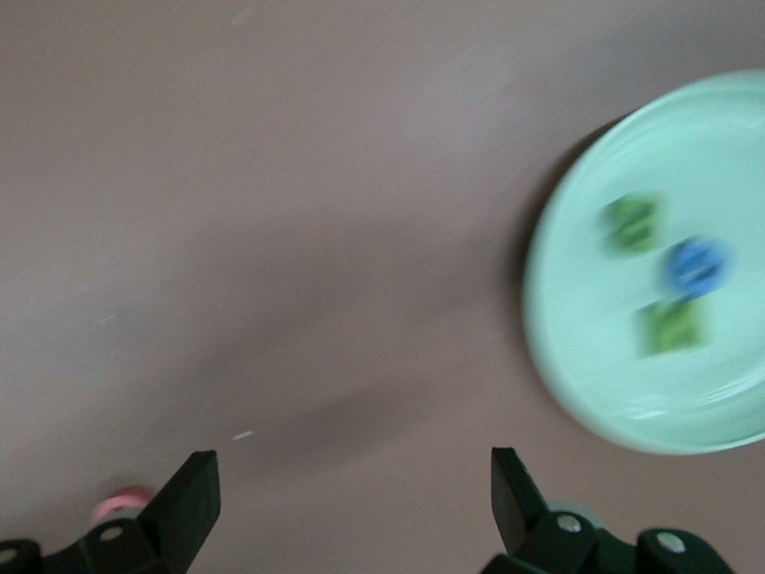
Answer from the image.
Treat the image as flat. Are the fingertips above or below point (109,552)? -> Above.
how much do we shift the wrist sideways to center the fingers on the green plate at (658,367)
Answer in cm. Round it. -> Right by 17 cm.
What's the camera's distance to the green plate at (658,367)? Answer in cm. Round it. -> About 27 cm.
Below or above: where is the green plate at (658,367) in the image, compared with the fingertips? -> Above.
